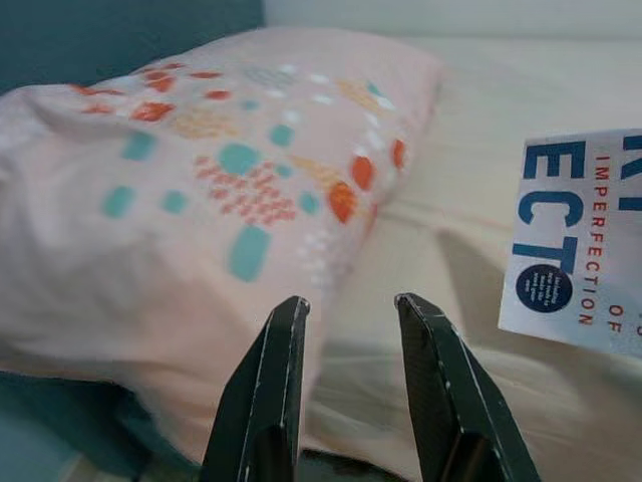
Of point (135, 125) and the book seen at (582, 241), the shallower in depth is the book seen at (582, 241).
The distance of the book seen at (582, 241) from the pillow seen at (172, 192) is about 27 centimeters.
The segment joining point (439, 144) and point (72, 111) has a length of 42 centimeters.
